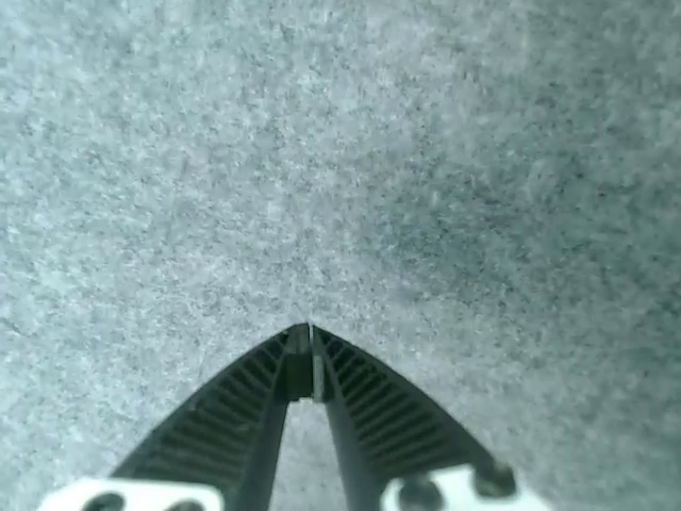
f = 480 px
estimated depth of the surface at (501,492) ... 73 millimeters
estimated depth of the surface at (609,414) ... 174 millimeters
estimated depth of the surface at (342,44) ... 155 millimeters
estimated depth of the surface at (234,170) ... 166 millimeters
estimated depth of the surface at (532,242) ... 163 millimeters
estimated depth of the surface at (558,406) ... 175 millimeters
